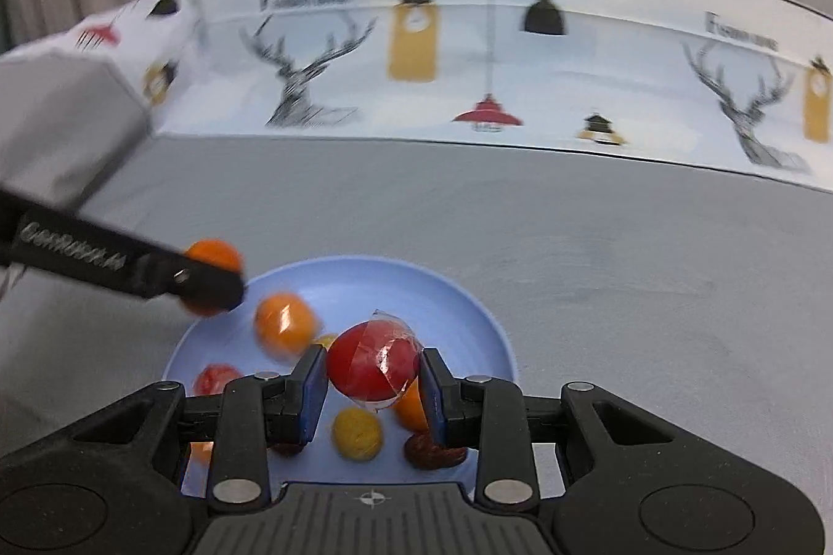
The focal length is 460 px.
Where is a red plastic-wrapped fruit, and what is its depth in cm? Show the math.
Position in the image: (374, 360)
Edges: (345, 396), (403, 323)
Apparent size = √((403 − 345)² + (396 − 323)²) = 93 px
Actual size ≈ 3.0 cm
Depth = focal length × actual size ÷ apparent size = 460 × 3.0 ÷ 93 = 14.8 cm
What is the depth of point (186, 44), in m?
0.605
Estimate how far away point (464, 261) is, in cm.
34.5
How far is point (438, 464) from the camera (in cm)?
20.9
